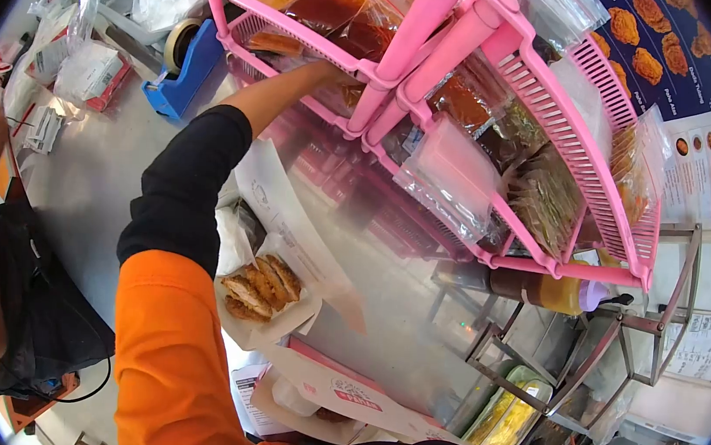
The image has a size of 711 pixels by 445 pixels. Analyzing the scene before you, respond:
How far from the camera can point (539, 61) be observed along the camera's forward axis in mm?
106

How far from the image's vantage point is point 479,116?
0.907 feet

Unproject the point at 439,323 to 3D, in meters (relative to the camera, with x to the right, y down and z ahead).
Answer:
(0.504, 0.604, 1.467)

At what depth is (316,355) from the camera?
1.154ft

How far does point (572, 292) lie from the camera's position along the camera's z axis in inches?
10.71

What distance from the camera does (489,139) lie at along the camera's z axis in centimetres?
28.8

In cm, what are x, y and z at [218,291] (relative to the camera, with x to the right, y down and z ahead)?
(-20.4, 10.1, 35.1)

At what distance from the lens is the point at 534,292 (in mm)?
340

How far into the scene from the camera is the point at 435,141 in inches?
8.67

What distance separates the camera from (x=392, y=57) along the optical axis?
18.8 centimetres

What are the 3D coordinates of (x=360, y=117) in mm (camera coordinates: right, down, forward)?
(6, -128, 308)

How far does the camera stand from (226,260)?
315mm
